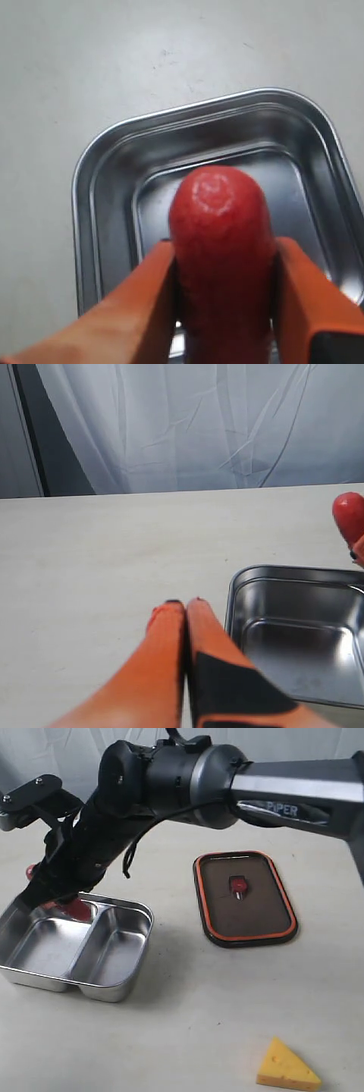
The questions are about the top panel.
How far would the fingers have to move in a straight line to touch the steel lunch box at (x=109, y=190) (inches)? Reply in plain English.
The straight-line distance between the gripper tips and the steel lunch box at (x=109, y=190) is 5.2 in.
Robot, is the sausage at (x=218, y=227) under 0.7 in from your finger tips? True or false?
false
